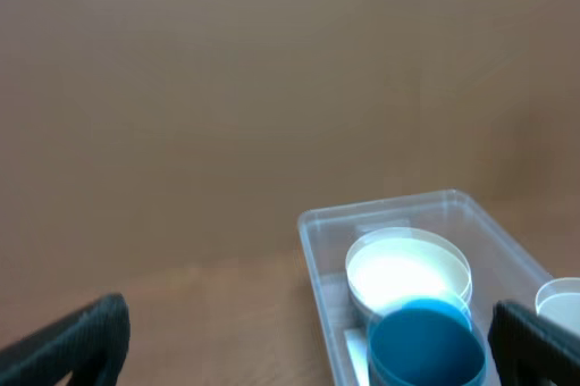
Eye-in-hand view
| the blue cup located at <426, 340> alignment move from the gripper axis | Right 10 cm, down 20 cm. |
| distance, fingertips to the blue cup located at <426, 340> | 28 cm. |
